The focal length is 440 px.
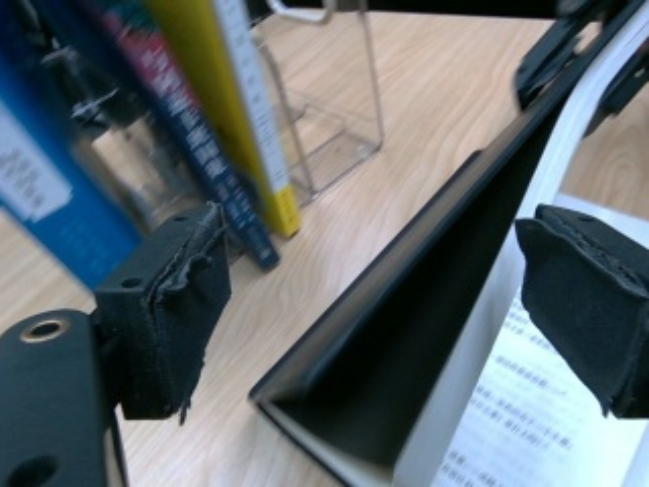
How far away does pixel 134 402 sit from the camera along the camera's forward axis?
0.08 metres

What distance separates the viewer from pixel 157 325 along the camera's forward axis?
0.07 m

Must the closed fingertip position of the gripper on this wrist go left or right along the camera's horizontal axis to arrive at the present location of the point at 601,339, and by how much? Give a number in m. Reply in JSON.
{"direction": "right", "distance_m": 0.035}

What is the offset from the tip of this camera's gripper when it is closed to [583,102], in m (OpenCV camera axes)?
(0.079, -0.053, 0.044)

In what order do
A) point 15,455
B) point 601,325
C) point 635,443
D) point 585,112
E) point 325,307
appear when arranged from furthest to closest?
point 325,307 > point 635,443 > point 585,112 > point 601,325 > point 15,455

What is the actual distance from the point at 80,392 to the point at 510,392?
0.632 feet

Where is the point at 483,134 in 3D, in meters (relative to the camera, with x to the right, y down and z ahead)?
(0.131, -0.089, 0.356)

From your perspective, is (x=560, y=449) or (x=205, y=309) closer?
(x=205, y=309)

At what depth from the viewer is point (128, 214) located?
0.27m

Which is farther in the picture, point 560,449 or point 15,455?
point 560,449

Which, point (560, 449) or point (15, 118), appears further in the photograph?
point (560, 449)

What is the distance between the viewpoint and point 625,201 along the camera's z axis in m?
0.28

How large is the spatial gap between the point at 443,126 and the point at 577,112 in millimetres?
228

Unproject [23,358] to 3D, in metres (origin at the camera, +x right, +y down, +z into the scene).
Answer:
(-0.043, 0.016, 0.064)

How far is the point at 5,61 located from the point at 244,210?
125mm

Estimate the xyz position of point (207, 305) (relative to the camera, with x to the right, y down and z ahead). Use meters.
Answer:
(-0.024, 0.013, 0.092)

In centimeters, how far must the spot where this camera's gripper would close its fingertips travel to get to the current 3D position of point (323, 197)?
23.4

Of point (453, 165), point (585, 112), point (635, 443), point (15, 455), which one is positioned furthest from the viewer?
point (453, 165)

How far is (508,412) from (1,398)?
0.20m

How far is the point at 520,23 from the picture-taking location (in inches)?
18.79

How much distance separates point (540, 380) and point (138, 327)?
191 mm

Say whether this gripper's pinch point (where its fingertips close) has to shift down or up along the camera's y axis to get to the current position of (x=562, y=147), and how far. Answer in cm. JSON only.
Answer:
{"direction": "up", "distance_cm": 3.6}

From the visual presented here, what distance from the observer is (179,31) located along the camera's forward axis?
242 millimetres

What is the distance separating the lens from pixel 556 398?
0.20m

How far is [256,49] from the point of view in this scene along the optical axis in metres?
0.25

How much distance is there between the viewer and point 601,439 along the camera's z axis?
0.599 feet

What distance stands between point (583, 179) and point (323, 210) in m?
0.19
